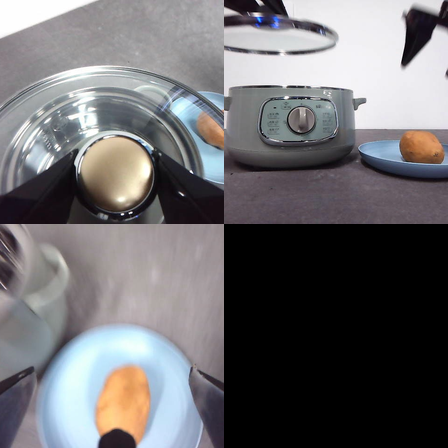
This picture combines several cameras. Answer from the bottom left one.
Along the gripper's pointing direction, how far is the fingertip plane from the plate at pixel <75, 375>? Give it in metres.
0.149 m ahead.

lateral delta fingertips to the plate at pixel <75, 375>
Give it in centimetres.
5.2 cm left to line up with the plate at pixel <75, 375>.

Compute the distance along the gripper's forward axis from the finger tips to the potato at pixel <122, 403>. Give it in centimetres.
About 7.4 cm, forward only.

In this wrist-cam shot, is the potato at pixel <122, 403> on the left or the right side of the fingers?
The potato at pixel <122, 403>? right.

